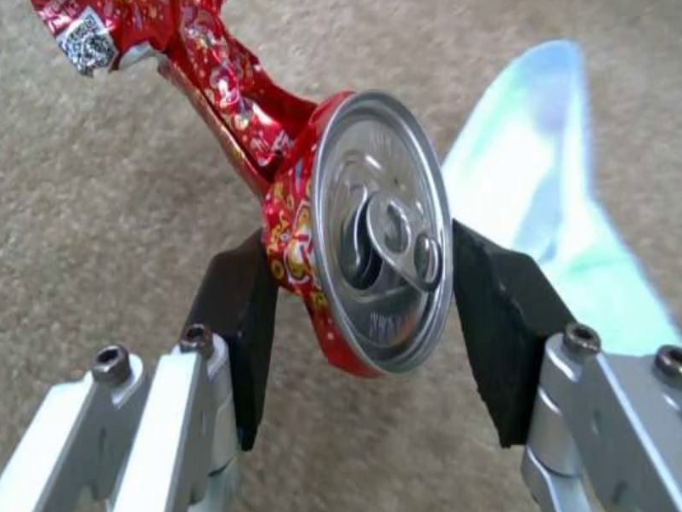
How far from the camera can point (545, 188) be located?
189mm

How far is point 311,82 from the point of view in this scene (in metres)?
0.211

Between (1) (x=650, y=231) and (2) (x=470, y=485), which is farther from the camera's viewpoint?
(1) (x=650, y=231)

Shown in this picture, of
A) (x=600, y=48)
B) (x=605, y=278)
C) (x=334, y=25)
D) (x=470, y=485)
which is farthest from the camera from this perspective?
(x=600, y=48)

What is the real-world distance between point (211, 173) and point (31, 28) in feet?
0.323

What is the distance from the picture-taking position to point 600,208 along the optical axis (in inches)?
8.29

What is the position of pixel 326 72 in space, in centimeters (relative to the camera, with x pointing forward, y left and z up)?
(21.7, 0.8, 7.3)

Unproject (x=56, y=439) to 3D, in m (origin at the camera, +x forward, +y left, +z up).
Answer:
(0.064, 0.046, -0.022)

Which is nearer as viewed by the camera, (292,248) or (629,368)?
(629,368)

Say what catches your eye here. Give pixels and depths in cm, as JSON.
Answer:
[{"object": "crushed red aluminium can", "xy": [363, 238], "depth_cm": 11.3}]

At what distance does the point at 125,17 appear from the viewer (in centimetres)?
11.9

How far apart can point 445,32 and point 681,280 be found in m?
0.167

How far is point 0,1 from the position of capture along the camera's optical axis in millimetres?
181

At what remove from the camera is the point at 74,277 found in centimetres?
14.1

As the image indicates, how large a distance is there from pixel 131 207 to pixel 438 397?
5.11 inches

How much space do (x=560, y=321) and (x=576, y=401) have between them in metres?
0.015

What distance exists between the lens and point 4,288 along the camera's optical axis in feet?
0.438

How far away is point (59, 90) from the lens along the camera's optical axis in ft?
0.558
